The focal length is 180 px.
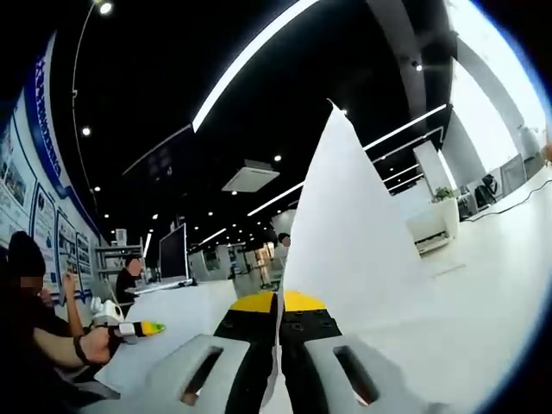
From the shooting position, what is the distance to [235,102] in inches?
83.58

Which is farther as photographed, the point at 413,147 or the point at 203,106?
the point at 413,147

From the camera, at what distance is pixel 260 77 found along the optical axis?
5.996 feet

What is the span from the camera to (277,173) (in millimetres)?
3632

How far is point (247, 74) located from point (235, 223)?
4.270 meters

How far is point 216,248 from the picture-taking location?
5.429 m

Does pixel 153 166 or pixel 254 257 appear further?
pixel 254 257

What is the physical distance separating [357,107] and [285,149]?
5.403 ft

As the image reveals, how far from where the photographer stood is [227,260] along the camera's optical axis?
5.277 metres

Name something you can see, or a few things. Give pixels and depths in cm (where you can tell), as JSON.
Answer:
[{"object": "monitor", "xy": [173, 249], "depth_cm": 73.4}, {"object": "person", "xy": [129, 279]}, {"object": "white table", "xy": [491, 318]}, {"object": "sheet", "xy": [346, 233]}]

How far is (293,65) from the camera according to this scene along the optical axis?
1.726 meters

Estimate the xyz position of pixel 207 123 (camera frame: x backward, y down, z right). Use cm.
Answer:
(-233.8, -127.3, -102.1)

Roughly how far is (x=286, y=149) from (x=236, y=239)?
3154 millimetres

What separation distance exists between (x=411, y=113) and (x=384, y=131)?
0.876 m

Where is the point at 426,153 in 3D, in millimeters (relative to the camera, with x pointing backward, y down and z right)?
(-3808, -1646, 4419)

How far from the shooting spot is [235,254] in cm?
534.9

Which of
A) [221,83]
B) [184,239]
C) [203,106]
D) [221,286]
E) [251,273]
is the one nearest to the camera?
[184,239]

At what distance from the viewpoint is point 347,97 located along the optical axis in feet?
7.785
